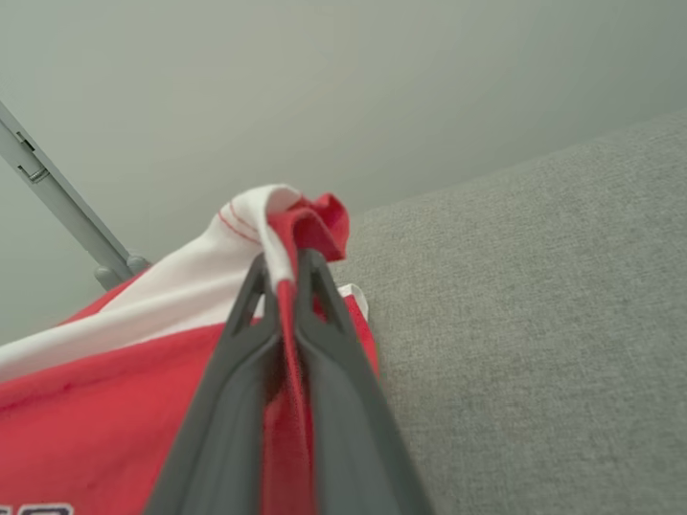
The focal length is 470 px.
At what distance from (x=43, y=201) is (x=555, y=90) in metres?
0.673

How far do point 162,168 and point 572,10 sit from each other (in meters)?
0.477

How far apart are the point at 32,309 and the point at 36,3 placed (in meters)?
0.578

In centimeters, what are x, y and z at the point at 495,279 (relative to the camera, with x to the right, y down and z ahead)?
(6.2, 0.8, 20.7)

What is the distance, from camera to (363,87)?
493 millimetres

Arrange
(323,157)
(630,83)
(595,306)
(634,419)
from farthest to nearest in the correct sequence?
(323,157) > (630,83) > (595,306) > (634,419)

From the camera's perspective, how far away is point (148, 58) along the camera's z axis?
0.496m

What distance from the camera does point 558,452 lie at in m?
0.146

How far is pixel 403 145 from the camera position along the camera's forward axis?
0.532 m

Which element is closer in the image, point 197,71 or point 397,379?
point 397,379

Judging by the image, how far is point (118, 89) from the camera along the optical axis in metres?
0.524

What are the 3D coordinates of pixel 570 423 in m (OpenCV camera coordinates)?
(0.065, 0.048, 0.151)

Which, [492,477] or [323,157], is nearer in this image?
[492,477]

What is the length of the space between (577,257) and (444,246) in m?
0.058

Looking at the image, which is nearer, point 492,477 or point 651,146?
point 492,477

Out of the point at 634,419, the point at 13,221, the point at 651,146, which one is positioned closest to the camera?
the point at 634,419

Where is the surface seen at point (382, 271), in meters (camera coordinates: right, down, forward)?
(0.019, 0.007, 0.242)

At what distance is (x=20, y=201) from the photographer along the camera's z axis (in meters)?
0.654

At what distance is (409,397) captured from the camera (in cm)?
17.8

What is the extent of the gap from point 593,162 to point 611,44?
0.891 ft

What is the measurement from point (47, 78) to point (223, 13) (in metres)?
0.252

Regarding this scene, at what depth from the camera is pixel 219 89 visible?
511 mm

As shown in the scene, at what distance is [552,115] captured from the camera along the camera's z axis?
491 millimetres
